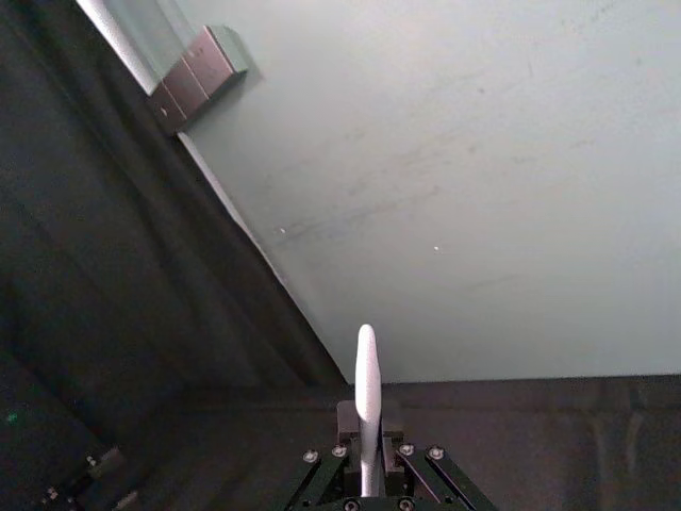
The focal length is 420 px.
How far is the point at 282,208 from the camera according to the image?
903 millimetres

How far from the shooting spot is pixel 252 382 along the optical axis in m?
1.020

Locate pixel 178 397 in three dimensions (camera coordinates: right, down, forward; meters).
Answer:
(-0.354, 0.310, 0.914)

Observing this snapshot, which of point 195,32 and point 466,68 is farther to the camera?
point 195,32

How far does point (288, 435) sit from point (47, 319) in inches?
22.91

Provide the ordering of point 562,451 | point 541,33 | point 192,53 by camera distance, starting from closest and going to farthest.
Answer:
point 562,451, point 541,33, point 192,53

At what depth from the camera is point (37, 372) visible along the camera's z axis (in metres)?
0.797

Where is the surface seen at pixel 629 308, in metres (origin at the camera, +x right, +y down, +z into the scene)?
(0.450, 0.081, 0.646)

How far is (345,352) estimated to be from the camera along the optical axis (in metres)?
1.048

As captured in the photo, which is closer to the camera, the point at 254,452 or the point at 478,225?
the point at 254,452

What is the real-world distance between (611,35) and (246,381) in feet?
3.102

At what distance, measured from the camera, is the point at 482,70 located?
22.64 inches

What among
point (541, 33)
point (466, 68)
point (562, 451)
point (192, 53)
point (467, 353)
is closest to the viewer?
point (562, 451)

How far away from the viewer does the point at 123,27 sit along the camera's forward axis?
84.5cm

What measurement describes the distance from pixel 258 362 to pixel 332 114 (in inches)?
24.23

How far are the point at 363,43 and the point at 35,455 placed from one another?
3.070 ft

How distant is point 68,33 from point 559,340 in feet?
3.636

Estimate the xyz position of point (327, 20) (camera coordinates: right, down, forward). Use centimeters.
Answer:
(-2.0, -36.5, 64.5)

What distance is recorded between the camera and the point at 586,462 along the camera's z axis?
313mm

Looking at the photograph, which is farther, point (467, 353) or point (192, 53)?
point (467, 353)

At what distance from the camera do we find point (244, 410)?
26.72 inches

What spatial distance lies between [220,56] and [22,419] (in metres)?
0.757

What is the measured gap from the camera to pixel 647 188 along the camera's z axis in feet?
1.809
